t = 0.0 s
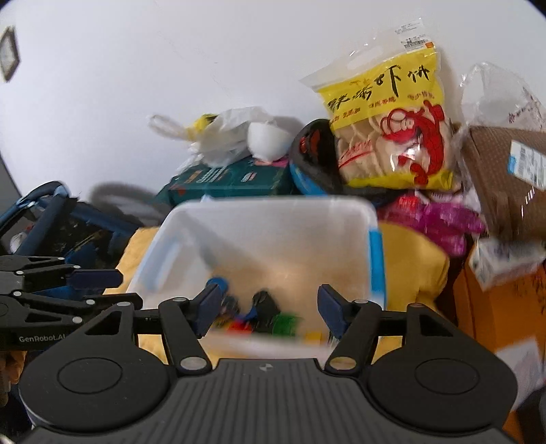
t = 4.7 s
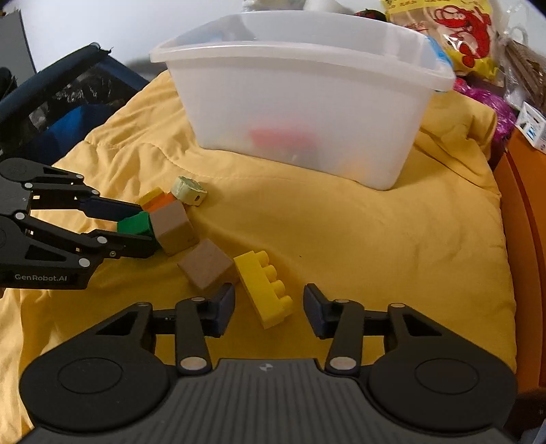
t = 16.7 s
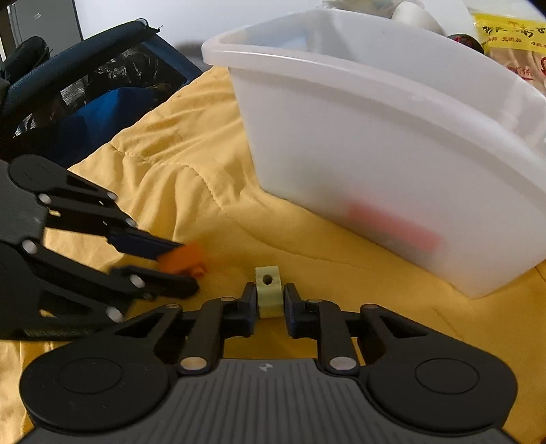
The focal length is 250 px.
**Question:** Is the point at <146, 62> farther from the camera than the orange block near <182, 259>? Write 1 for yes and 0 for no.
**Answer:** 1

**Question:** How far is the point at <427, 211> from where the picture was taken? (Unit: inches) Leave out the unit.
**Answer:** 5

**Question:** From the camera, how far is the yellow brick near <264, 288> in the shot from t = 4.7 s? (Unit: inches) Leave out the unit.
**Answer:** 6

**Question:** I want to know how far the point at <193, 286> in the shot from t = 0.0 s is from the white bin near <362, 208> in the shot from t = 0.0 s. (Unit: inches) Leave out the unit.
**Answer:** 11

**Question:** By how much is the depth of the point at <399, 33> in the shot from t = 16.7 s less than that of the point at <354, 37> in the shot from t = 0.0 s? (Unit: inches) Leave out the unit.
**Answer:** 8

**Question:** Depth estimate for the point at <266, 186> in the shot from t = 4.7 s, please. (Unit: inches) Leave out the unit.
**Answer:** 9

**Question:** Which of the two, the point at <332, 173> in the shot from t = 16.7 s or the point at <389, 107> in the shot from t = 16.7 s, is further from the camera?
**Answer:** point at <332, 173> in the shot from t = 16.7 s

